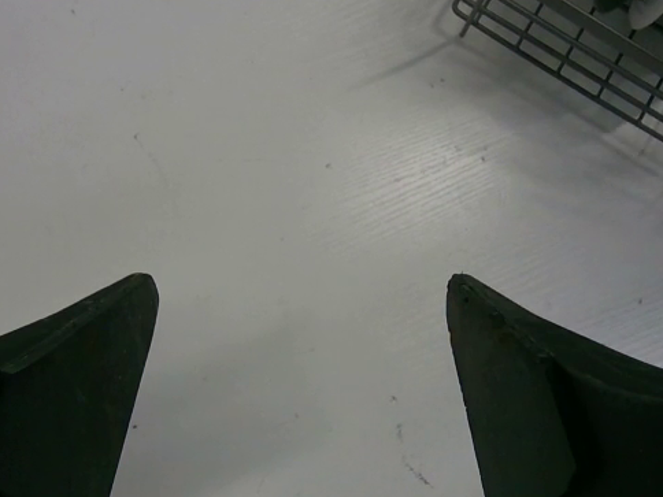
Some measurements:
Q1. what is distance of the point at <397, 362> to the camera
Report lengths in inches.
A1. 13.4 in

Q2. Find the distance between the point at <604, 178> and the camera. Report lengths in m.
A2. 0.348 m

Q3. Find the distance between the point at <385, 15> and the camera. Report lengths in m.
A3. 0.341 m

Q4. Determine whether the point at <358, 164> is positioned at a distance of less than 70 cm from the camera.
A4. yes

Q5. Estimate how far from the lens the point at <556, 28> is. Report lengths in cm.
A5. 34.6 cm

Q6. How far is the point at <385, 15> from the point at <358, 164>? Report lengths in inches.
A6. 3.9 in

